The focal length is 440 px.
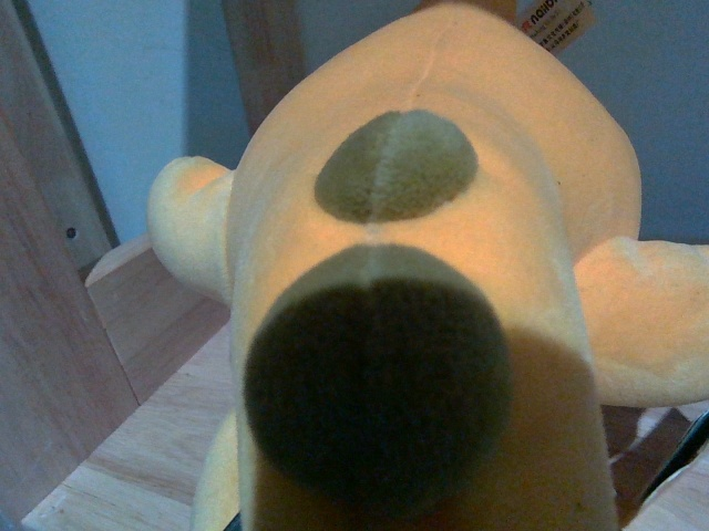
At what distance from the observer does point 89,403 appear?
199 mm

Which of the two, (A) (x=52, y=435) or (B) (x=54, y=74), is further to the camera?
(B) (x=54, y=74)

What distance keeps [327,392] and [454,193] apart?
3.6 centimetres

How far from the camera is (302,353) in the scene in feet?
0.225

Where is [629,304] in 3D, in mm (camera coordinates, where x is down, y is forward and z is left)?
(8, 99, -62)

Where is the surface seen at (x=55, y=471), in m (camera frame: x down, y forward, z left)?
(0.086, 0.187, 0.128)

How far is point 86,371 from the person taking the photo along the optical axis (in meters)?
0.196

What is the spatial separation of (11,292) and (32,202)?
0.034 meters

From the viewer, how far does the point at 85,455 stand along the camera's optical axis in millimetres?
200

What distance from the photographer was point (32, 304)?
0.170 m

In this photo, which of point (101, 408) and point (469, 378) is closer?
point (469, 378)

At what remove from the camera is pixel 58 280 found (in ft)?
0.581

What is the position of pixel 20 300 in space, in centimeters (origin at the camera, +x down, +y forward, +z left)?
(1.1, 16.6, 12.7)

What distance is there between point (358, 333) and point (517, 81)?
3.02 inches

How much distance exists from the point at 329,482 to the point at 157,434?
6.95 inches

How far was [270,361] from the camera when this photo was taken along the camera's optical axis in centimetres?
7.1

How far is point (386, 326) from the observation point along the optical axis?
6.5cm

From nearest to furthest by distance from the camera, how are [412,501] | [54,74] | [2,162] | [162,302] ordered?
1. [412,501]
2. [2,162]
3. [162,302]
4. [54,74]

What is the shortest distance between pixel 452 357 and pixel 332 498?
2.7 centimetres

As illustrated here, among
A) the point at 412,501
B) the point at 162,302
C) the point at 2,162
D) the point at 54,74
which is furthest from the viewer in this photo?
the point at 54,74

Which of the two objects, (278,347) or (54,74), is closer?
(278,347)

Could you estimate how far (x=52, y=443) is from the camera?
7.27 inches

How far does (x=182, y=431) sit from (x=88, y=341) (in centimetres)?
6.0
